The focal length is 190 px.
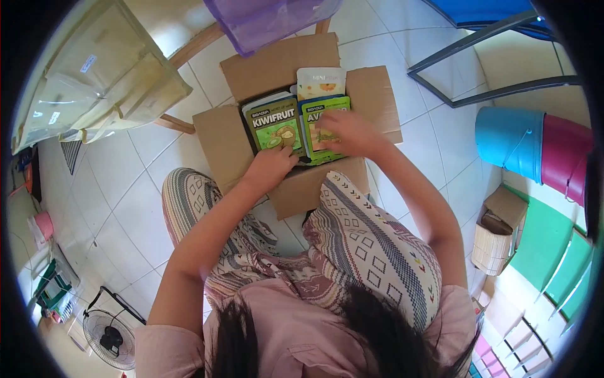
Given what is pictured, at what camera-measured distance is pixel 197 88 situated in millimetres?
423

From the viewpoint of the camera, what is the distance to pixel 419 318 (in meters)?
0.14

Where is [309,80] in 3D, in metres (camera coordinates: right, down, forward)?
(0.013, -0.250, 0.366)

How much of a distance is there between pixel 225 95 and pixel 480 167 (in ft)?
3.57

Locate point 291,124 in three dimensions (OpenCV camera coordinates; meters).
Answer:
(-0.026, -0.160, 0.418)

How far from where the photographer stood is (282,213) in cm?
47.7

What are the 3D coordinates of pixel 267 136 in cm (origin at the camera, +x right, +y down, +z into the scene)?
(-8.1, -13.2, 41.2)

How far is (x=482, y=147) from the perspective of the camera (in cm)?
59.7

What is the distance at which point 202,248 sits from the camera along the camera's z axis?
10.93 inches

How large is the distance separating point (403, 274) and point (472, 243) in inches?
42.76

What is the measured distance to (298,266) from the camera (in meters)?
0.36

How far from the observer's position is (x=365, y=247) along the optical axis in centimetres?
22.8

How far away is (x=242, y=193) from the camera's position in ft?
1.12

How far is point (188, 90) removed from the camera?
27.4 centimetres

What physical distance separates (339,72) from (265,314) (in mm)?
463

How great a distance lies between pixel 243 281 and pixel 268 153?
284 millimetres
